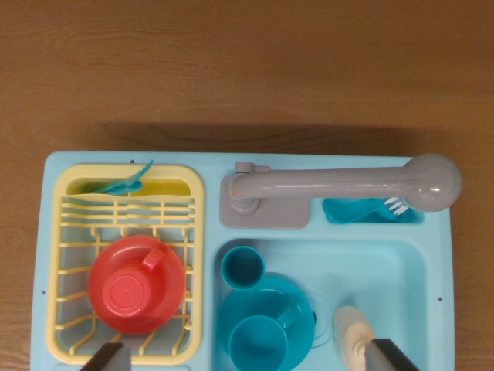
Operator: is the red pot located at (137,284) less than 20 centimeters across
Yes or no?
Robot: Yes.
Operator: what sideways direction should the red pot located at (137,284) move in to be centred in the image horizontally?
Robot: Right.
Operator: Tell me whether the teal pot located at (266,328) is left or right of the red pot located at (137,284) in the image.
Robot: Right.
Operator: For moving the teal pot located at (266,328) to the yellow dish rack located at (73,232), state the direction in the image: up or down.
Robot: Up.
